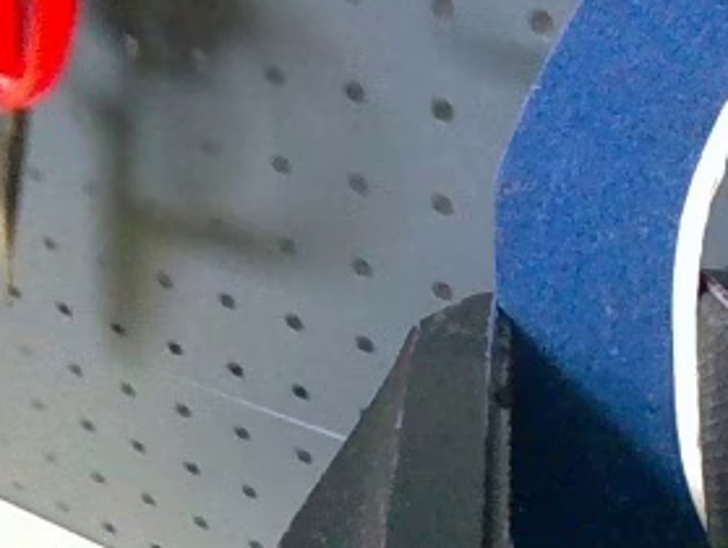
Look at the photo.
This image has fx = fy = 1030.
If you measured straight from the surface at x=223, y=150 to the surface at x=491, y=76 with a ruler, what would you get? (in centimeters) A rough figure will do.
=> Close to 9 cm.
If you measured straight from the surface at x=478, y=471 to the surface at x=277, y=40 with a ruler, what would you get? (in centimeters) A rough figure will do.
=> Close to 20 cm.
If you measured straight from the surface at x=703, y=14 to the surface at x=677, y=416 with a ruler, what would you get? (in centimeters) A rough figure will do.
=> Close to 4 cm.
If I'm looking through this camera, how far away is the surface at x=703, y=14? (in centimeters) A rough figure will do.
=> Estimated at 10 cm.
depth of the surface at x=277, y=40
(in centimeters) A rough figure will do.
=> Somewhere near 26 cm.
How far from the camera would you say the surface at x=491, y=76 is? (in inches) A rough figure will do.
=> 9 in or so.
